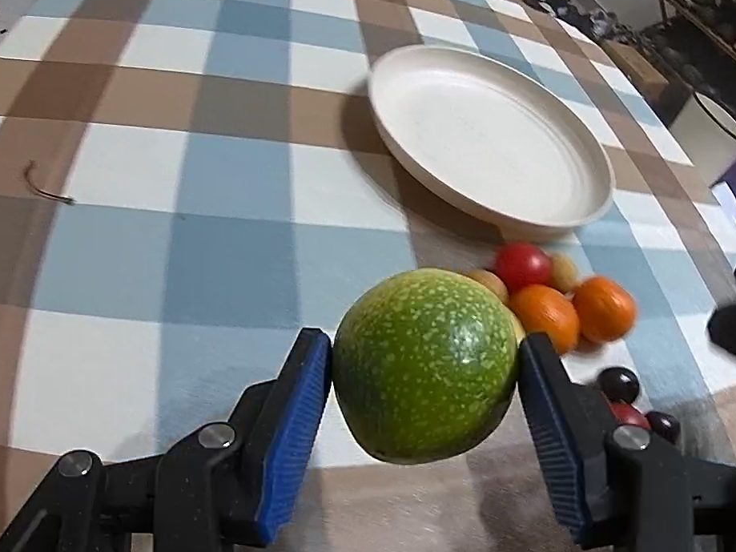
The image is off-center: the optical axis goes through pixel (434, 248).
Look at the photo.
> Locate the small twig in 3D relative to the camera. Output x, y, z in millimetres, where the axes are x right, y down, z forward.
-196, -9, 206
